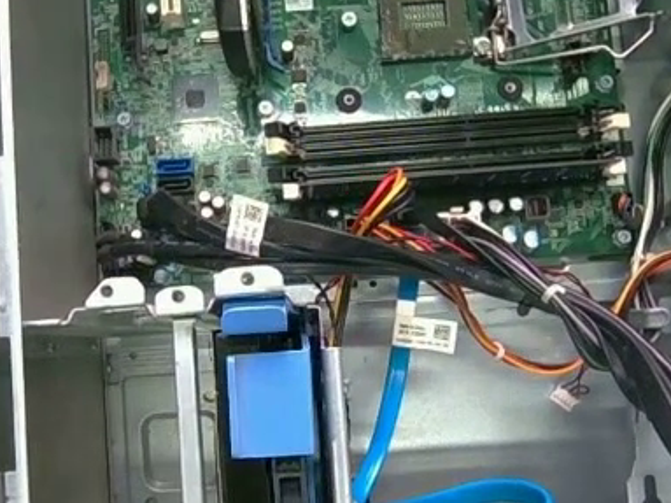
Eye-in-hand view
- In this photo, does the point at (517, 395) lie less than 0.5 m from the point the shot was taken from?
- Yes.
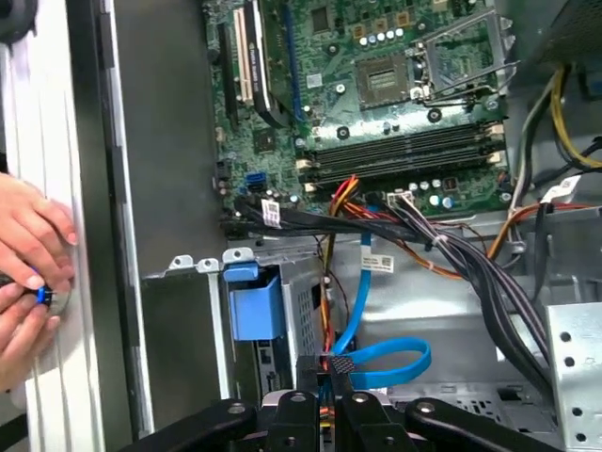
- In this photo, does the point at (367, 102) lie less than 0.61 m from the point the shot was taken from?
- Yes.
